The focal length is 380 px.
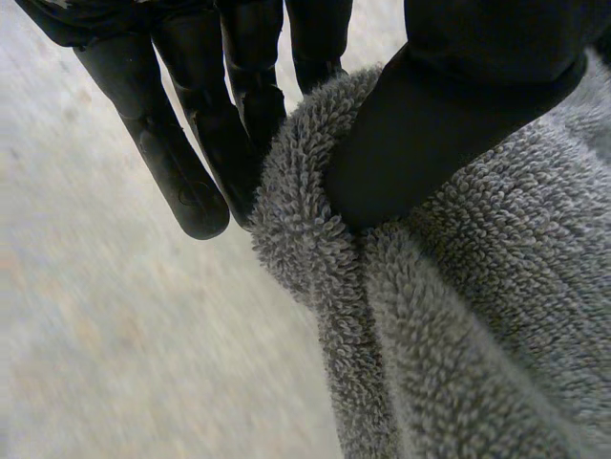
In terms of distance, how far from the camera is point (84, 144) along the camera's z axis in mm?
610

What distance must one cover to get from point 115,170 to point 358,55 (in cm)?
51.3

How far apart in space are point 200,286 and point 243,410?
20.3 cm

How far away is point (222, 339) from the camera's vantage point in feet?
1.935

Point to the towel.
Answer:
(458, 316)

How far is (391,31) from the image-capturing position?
78.5 centimetres

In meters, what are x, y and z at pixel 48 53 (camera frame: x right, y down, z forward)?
(-0.436, -0.303, 0.627)

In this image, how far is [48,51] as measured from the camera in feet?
2.060

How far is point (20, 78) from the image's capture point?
0.610m

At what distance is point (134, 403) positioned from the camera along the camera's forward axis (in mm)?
546

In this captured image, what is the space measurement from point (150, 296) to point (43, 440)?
0.233 metres

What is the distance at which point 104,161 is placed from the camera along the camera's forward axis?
0.611m

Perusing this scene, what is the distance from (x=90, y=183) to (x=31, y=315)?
0.215m

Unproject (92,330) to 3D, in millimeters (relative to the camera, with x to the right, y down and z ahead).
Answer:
(-320, 146, 555)

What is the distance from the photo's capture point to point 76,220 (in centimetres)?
58.4
